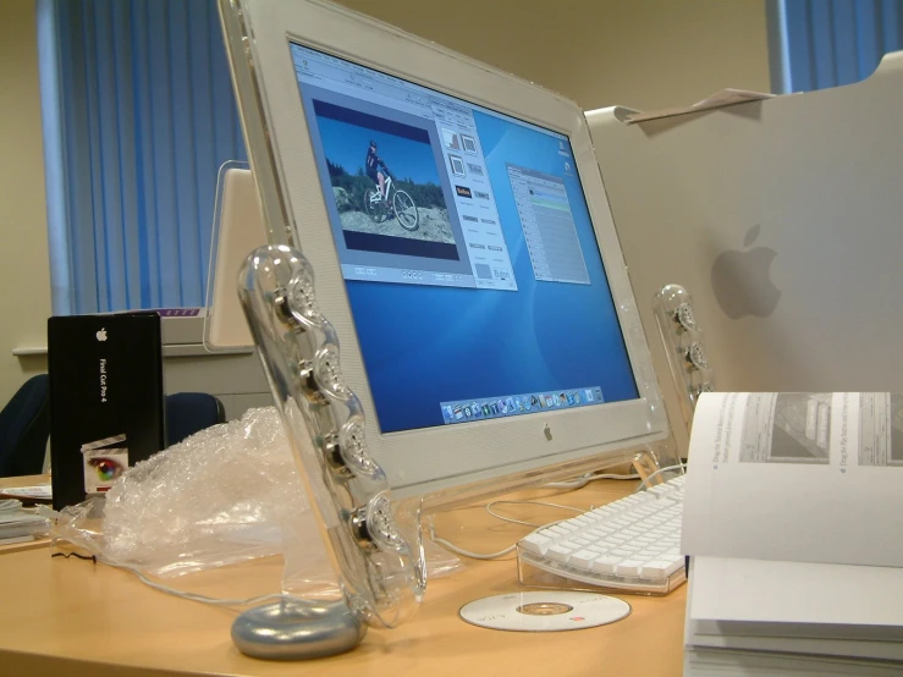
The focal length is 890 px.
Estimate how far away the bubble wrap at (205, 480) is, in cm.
91.4
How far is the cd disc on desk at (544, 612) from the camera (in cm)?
61.3
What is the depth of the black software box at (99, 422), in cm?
114.1
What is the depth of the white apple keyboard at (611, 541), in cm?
71.0
